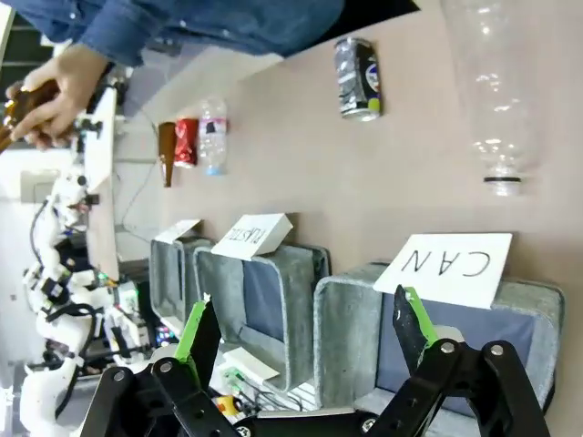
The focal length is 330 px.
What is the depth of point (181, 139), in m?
0.777
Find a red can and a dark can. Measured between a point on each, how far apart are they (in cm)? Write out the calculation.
Red can: pixel (187, 127), depth ≈ 77.2 cm
Dark can: pixel (355, 56), depth ≈ 37.0 cm
Offset in the image plane ≈ 33.1 cm
Depth offset = 77.2 - 37.0 = 40.2 cm
Total distance = √(offset in the image plane² + depth offset²) = √(33.1² + 40.2²) = 52.1 cm
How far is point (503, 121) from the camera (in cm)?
27.2
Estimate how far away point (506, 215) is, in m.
0.286
